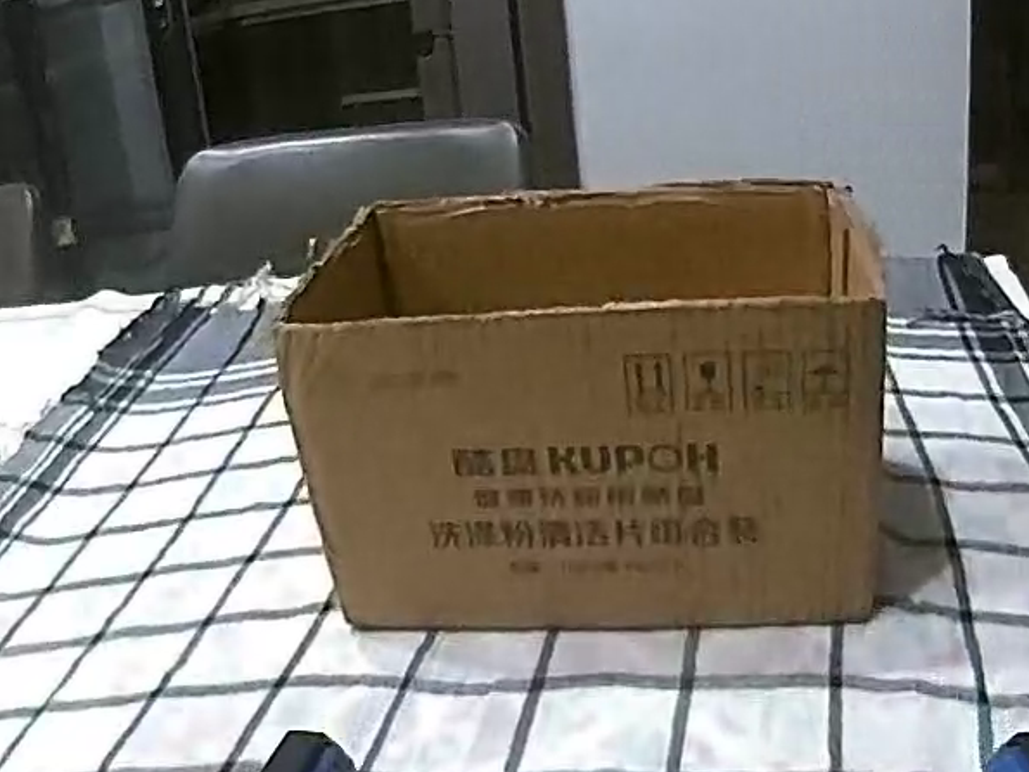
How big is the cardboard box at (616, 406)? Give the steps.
Physical span: about 22.8 cm
Endpoints: (289, 414), (880, 400)
Apparent span = sqrt((880 - 289)^2 + (414 - 400)^2) = 591 px
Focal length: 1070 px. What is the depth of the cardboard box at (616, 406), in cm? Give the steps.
Depth = focal length * physical span / apparent span = 1070 * 22.8 / 591 = 41.3 cm
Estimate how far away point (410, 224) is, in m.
0.510
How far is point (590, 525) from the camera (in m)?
0.424
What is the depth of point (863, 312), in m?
0.371
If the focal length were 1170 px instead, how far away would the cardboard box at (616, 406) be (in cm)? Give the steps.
Depth = focal length * physical span / apparent span = 1170 * 22.8 / 591 = 45.1 cm
